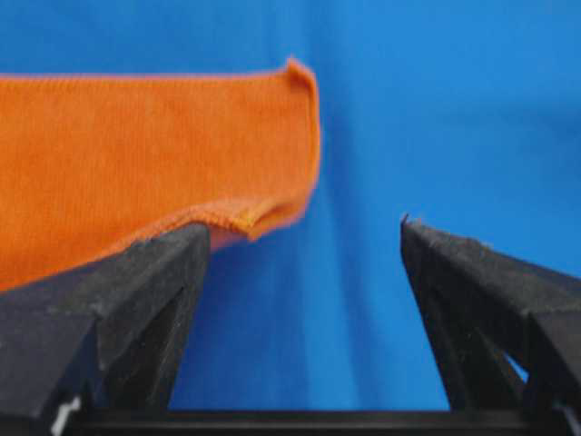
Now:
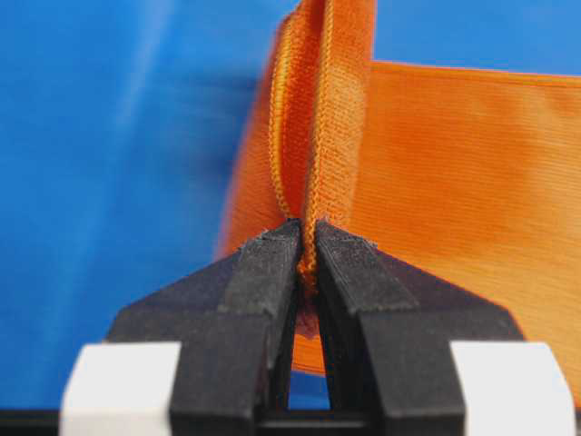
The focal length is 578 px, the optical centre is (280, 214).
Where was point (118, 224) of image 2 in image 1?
out of view
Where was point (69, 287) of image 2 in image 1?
out of view
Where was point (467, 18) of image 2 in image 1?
[80, 19]
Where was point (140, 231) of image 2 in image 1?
out of view
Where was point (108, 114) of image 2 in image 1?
out of view
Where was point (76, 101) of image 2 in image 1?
out of view
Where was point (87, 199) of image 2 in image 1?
out of view
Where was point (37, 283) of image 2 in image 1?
out of view
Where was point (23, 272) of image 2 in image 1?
out of view
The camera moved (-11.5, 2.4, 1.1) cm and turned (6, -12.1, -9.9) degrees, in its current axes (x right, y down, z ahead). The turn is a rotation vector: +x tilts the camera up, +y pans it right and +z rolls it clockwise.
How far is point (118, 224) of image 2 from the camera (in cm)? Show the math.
Same point in image 1: out of view, so can't triangulate
Depth ~ 26.6 cm
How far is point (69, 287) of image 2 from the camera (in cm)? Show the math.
Same point in image 1: out of view, so can't triangulate
Depth ~ 25.6 cm
